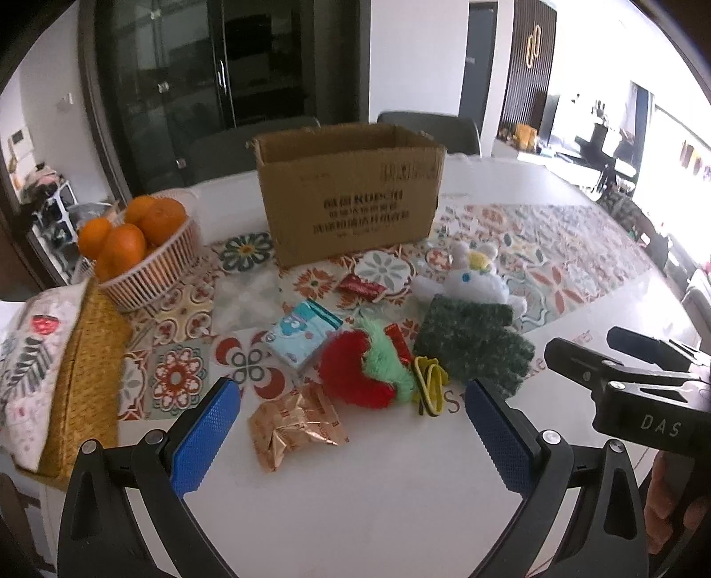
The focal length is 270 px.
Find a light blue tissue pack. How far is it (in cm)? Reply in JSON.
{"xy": [302, 338], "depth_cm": 26.3}
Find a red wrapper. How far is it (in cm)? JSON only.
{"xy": [362, 287], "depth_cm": 32.2}
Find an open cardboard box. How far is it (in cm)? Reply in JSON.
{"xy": [351, 200], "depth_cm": 31.2}
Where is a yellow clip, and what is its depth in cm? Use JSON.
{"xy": [429, 387], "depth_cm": 23.7}
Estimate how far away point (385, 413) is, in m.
0.242
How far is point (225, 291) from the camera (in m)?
0.340
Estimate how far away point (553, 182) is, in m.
0.664
